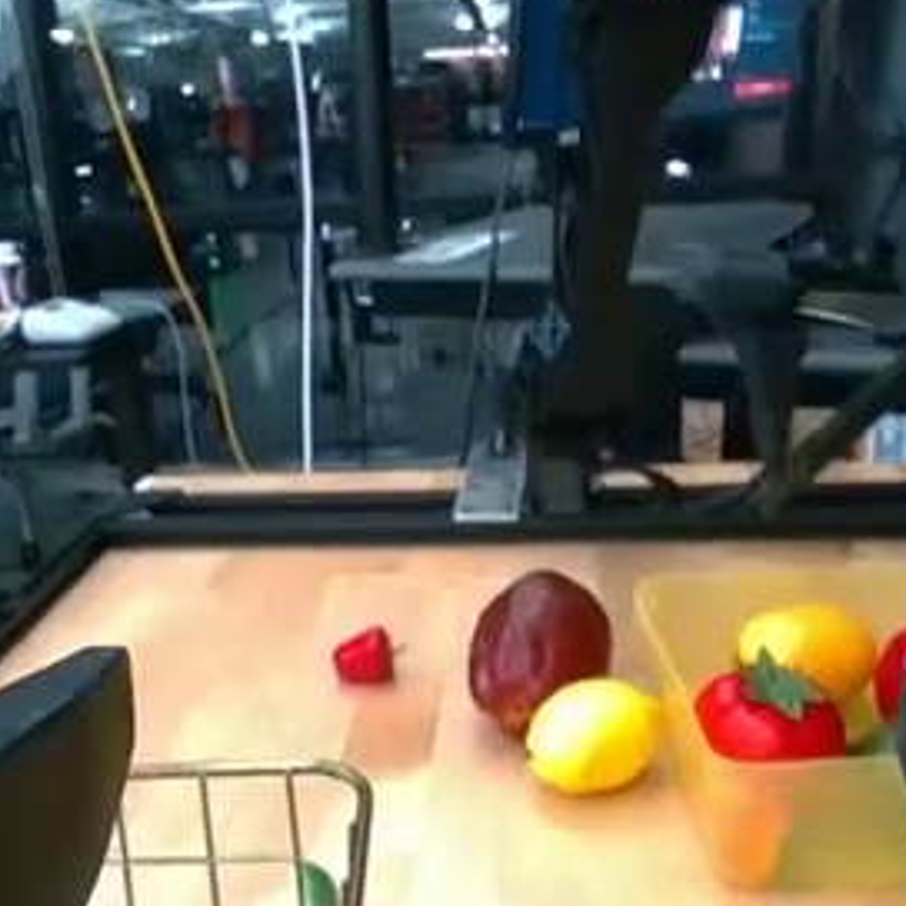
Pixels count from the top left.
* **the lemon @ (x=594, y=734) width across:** 2.4 inches
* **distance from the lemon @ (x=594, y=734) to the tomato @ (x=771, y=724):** 3.3 inches
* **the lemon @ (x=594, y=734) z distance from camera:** 20.1 inches
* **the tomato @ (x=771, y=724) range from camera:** 18.3 inches
